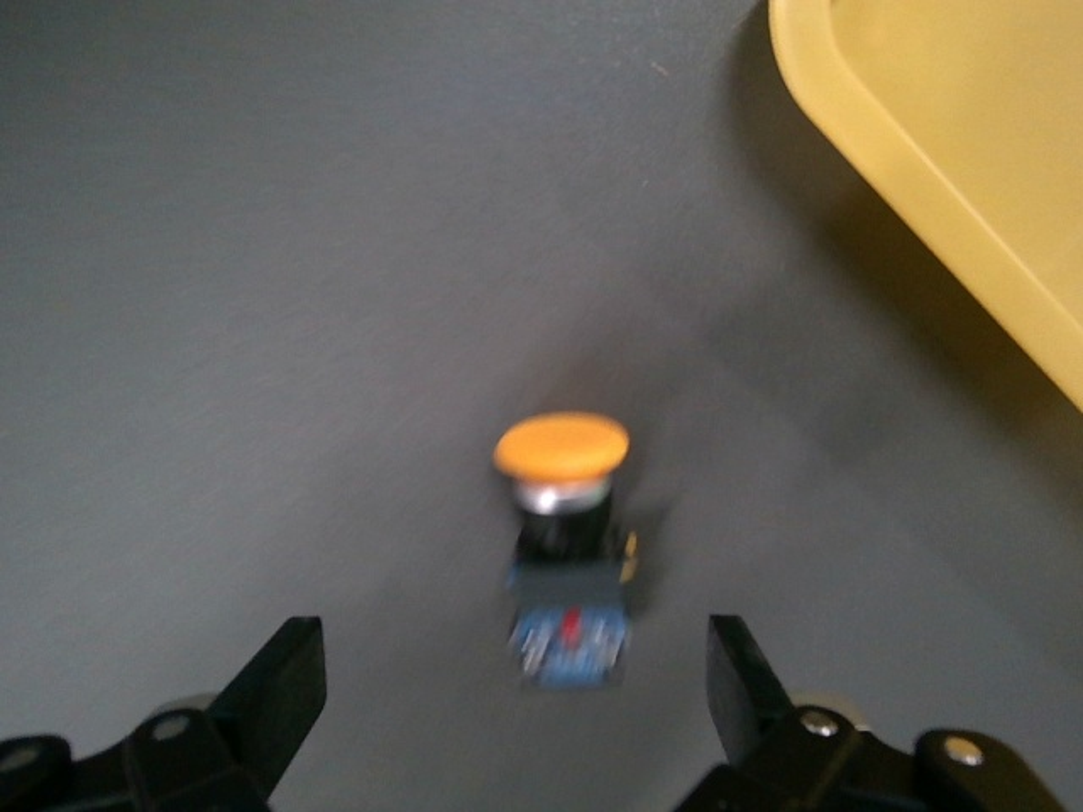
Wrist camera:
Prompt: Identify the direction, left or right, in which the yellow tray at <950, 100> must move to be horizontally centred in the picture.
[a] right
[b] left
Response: [b]

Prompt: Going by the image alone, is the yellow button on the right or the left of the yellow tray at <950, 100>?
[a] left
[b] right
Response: [a]

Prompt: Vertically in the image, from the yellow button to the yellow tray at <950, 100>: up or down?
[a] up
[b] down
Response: [a]

